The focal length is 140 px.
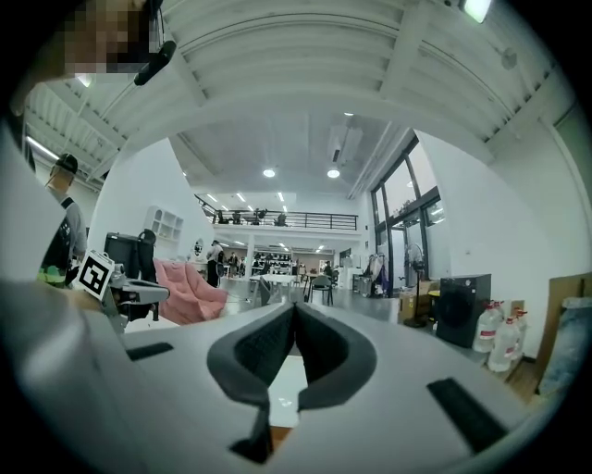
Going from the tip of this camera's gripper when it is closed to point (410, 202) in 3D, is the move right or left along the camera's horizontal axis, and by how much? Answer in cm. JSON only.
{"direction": "right", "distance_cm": 327.6}

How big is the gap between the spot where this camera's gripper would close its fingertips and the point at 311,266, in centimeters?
794.4

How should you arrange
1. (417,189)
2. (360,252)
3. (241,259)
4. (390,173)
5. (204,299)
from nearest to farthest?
1. (204,299)
2. (417,189)
3. (390,173)
4. (360,252)
5. (241,259)

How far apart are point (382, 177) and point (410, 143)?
5.897 ft

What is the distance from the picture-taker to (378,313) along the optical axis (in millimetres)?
2481

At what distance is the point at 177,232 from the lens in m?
3.020

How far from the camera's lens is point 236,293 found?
12.138 ft

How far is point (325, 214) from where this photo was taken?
6654 millimetres

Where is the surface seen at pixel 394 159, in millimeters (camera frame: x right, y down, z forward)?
(3237, -2484, 3670)

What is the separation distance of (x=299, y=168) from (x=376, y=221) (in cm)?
432.9

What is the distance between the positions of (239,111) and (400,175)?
15.844ft

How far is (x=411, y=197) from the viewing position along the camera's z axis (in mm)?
3242

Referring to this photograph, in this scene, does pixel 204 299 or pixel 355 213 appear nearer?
pixel 204 299

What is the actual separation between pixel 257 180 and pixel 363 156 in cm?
538.9

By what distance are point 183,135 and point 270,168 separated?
14.352ft

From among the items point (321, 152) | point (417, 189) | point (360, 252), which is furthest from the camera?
point (360, 252)

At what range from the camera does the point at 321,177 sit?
6827mm

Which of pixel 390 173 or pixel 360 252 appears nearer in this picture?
pixel 390 173

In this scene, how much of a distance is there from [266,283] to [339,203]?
6269 millimetres

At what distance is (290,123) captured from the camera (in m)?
4.284

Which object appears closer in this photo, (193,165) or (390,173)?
(390,173)

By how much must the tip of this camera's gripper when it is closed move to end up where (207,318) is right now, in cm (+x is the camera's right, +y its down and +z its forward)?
(-81.3, 72.5, 95.7)

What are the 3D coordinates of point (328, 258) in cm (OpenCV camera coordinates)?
(191.0, 132.8, 781.4)

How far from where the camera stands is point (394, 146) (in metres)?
3.227

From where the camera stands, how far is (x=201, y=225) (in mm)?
4120

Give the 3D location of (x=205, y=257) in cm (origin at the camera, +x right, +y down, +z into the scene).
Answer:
(-316.0, 78.4, 440.1)

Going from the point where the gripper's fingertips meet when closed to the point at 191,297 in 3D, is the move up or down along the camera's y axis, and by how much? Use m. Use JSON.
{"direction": "down", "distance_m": 0.469}
